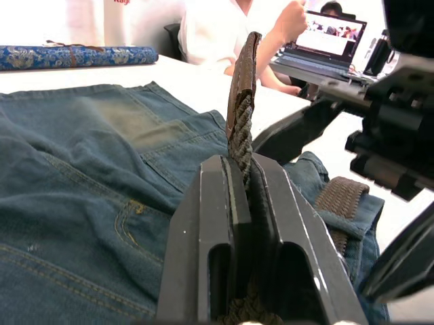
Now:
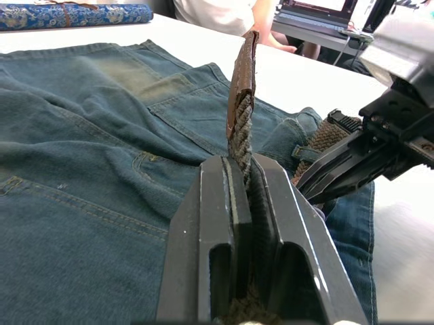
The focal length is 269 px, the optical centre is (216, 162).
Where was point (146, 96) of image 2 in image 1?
[141, 143]
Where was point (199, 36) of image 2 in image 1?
[202, 77]
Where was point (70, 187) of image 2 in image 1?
[41, 249]
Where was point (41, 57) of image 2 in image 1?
[41, 98]
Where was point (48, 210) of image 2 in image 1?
[10, 279]
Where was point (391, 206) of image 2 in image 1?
hidden
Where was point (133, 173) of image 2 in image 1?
[115, 234]
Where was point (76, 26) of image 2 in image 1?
[82, 66]
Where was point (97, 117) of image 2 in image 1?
[83, 164]
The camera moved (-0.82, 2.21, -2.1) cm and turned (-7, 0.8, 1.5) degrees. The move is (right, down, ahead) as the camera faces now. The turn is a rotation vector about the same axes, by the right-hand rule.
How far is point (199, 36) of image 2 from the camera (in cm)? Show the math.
Same point in image 1: (202, 77)
Lens distortion: small
Corrected for the turn = (202, 77) rotated by (7, -0.8, -1.5) degrees = (195, 40)
Parallax in x = 195 - 199 = -4 px, too small to triangulate
Depth by eye ≈ 70.1 cm
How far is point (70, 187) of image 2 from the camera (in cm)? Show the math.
Same point in image 1: (41, 249)
Lens distortion: small
Corrected for the turn = (41, 249) rotated by (7, -0.8, -1.5) degrees = (43, 219)
Parallax in y = 219 - 187 = 32 px
Pixels from centre = 219 - 162 = 57 px
Depth = (focal length · move down - pixels from centre · move ahead) / parallax = (269 · 2.21 - 57 · (-2.1)) / 32 = (594.49 - (-119.7)) / 32 = 714.19 / 32 = 22.3 cm
